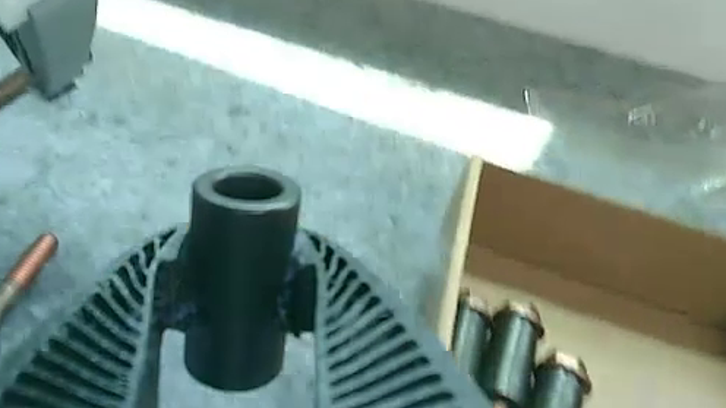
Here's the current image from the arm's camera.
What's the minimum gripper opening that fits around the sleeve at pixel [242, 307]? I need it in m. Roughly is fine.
Around 0.02 meters, I'd say.

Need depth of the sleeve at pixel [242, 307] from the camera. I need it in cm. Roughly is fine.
Roughly 11 centimeters.

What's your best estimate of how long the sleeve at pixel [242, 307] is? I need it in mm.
40 millimeters or so.

